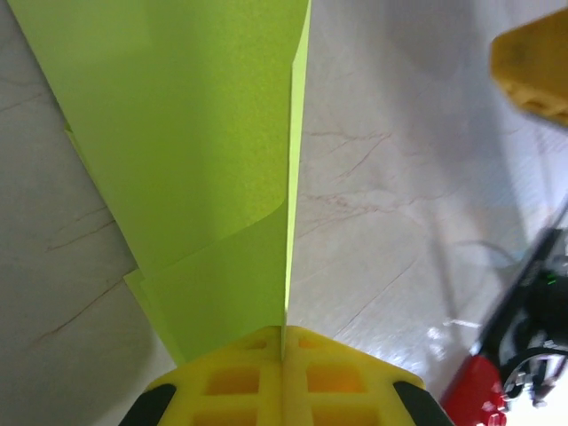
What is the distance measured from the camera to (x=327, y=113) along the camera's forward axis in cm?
14.4

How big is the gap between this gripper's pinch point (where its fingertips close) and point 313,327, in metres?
0.052

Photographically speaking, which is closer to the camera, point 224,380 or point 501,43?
point 224,380

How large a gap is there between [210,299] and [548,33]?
156 millimetres

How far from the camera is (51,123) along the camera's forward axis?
0.273 feet

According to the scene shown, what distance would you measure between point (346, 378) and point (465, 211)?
0.645 ft

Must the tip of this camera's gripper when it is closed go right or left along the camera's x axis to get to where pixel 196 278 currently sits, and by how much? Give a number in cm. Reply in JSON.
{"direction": "left", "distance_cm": 2.5}

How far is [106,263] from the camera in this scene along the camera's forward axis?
92 millimetres

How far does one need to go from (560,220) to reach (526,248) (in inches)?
4.74

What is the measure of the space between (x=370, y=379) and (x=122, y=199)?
75 mm

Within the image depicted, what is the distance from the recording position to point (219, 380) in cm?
7.1

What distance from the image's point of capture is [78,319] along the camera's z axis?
0.288 feet

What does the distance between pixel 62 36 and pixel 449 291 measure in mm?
227

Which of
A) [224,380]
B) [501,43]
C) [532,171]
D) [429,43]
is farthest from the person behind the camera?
[532,171]

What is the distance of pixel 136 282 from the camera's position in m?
0.097

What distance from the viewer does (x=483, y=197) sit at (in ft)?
0.816

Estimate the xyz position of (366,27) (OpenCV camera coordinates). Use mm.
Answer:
(40, -86, 160)

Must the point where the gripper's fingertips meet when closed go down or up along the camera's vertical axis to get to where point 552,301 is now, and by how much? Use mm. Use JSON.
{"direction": "down", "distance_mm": 36}

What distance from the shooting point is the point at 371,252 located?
16.5cm

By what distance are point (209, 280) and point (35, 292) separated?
4.4 cm

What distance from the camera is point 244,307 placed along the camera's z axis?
0.346 ft

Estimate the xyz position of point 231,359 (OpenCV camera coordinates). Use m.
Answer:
(-0.010, 0.030, 0.072)

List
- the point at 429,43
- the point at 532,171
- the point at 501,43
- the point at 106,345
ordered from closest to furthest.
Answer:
1. the point at 106,345
2. the point at 501,43
3. the point at 429,43
4. the point at 532,171

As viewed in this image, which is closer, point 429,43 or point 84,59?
point 84,59

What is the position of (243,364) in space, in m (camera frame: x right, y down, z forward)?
(-0.007, 0.031, 0.071)

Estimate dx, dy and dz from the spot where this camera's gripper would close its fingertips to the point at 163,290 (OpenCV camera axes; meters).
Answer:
(-0.034, -0.013, 0.008)
